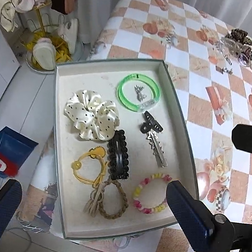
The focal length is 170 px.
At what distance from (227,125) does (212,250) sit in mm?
357

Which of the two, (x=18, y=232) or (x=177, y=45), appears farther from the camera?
(x=18, y=232)

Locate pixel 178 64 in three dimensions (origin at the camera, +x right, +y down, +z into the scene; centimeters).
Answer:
(12.8, -14.5, 38.3)

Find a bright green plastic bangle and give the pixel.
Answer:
[138, 92]

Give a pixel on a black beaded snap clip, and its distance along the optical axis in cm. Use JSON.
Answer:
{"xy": [118, 154], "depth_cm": 26.8}

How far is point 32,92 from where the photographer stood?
908 mm

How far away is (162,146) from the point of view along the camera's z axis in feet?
0.974

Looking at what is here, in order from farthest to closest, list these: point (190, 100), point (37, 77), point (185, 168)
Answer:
point (37, 77), point (190, 100), point (185, 168)

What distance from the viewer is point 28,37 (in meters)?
1.057

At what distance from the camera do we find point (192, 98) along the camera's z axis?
35.2cm

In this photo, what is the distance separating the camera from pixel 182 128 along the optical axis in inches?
11.41

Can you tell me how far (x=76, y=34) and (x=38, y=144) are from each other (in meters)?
0.675

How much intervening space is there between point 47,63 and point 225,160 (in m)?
0.967

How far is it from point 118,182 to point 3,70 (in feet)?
3.092

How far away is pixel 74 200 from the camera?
240mm

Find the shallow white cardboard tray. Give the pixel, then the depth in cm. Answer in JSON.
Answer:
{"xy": [180, 119], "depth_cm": 29.4}

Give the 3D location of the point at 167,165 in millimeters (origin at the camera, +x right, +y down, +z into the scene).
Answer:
(72, 65, 286)

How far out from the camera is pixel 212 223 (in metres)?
0.069

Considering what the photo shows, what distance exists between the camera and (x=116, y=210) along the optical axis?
0.245 metres

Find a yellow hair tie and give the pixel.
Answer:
(89, 168)

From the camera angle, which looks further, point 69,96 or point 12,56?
point 12,56
